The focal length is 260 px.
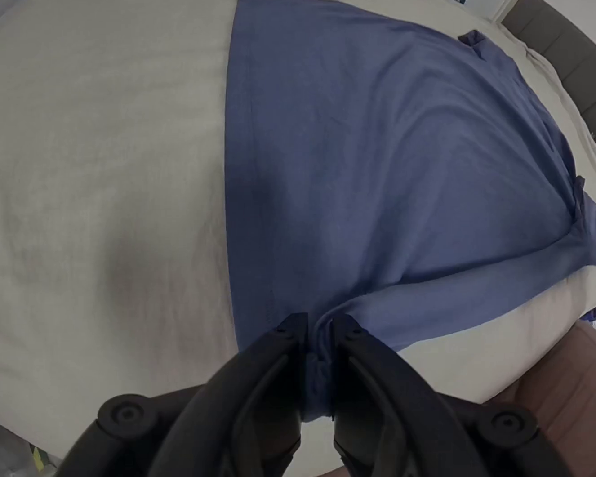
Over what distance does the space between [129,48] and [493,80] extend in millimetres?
509

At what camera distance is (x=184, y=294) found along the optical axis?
0.128 metres

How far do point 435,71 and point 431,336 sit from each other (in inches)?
11.73

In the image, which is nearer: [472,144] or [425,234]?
[425,234]

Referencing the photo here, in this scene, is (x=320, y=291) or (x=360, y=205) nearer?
(x=320, y=291)

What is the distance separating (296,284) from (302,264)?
0.041 ft

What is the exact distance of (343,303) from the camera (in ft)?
0.482

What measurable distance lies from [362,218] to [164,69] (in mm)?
208

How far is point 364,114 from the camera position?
0.192 meters

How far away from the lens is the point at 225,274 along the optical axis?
0.137 m

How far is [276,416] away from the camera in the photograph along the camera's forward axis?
0.069 m

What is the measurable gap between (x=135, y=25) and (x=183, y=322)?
1.043 ft

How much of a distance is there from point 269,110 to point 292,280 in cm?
12.5

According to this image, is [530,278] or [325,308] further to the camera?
[530,278]

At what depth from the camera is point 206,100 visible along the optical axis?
0.168m

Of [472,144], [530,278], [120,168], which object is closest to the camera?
[120,168]

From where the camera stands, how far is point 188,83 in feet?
0.555

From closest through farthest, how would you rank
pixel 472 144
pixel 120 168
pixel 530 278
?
1. pixel 120 168
2. pixel 530 278
3. pixel 472 144

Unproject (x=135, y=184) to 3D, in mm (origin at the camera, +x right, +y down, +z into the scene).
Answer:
(-103, -31, 139)

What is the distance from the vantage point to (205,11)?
0.209 metres

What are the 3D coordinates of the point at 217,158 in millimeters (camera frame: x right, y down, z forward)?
(-53, -50, 156)

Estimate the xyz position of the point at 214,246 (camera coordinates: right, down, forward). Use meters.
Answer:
(-0.047, 0.005, 0.140)

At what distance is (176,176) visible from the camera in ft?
0.479
